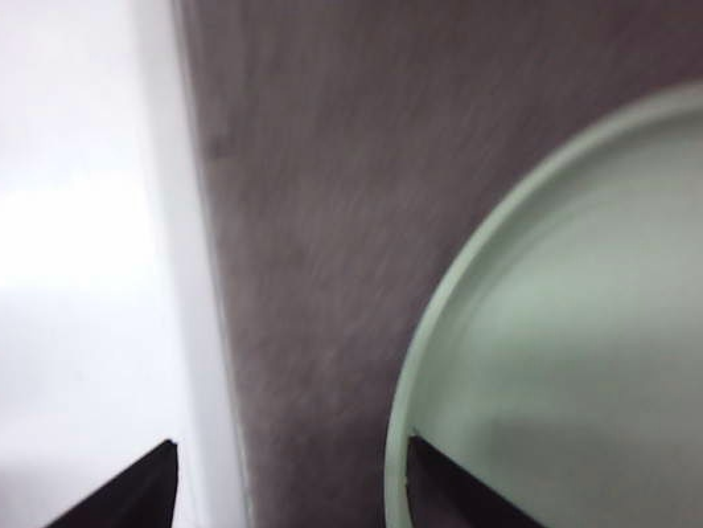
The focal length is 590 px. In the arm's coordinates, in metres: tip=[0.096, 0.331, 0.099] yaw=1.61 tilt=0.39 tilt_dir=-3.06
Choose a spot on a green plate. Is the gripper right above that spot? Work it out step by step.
Green plate: pixel (551, 376)
Going straight down, the gripper lands at: (296, 409)
Gap right in the picture: about 0.082 m
Gap up in the picture: about 0.013 m
Picture right, in the arm's axes = (cos(yaw), sin(yaw)) = (cos(1.61), sin(1.61)) = (-0.039, 0.999)
Picture up, in the arm's axes = (-sin(yaw), cos(yaw)) = (-0.999, -0.039)
Move = gap right * picture right + gap up * picture up = 0.082 * (-0.039, 0.999) + 0.013 * (-0.999, -0.039) = (-0.016, 0.081) m
New position = tip + move = (0.096, 0.331) + (-0.016, 0.081) = (0.080, 0.412) m
Distance to move = sqrt((-0.016)^2 + 0.081^2) = 0.083 m
Lined up (within 0.02 m)? 0.083 >= 0.02, so no
